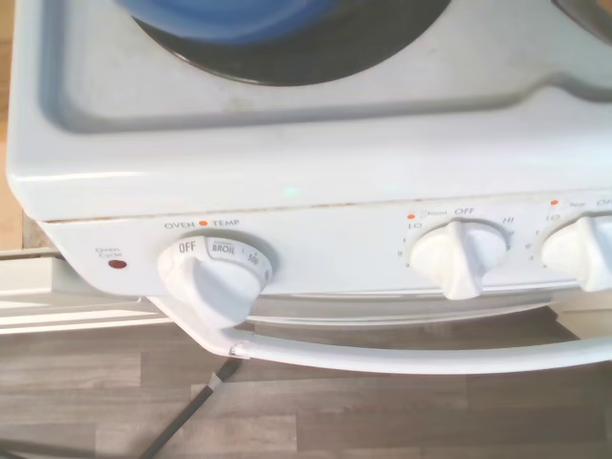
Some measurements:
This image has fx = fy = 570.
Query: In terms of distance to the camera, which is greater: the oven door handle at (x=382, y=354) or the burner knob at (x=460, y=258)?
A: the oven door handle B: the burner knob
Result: A
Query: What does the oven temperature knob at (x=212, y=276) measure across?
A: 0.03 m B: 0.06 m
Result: B
